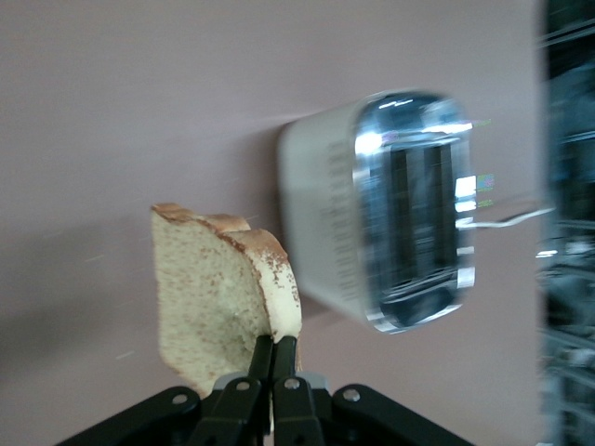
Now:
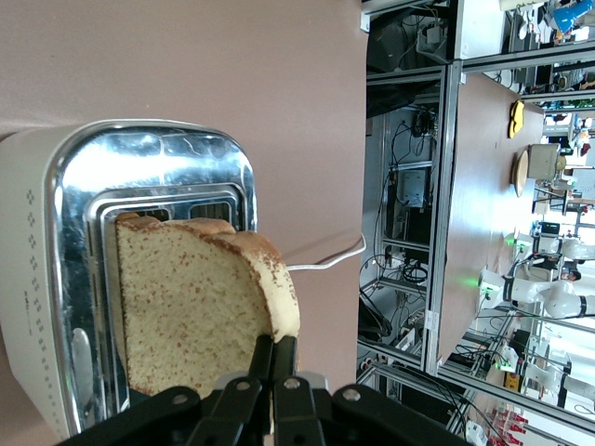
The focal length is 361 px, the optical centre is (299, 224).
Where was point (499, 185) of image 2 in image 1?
out of view
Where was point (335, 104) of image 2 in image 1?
[505, 71]
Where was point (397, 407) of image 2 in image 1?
on the gripper
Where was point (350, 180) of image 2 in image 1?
[525, 143]
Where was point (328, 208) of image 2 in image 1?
[503, 171]
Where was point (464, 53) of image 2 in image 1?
out of view
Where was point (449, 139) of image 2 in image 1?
out of view
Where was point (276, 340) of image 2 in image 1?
on the gripper
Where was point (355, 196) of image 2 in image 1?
[531, 159]
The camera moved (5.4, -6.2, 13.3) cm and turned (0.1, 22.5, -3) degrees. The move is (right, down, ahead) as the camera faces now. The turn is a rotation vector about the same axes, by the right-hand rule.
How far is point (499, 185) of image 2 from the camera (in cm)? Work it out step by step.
In image 1: out of view, so can't triangulate
Depth ≈ 194.2 cm
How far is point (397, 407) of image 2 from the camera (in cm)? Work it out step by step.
In image 1: it moves with the camera, so can't triangulate
Depth ≈ 10.2 cm
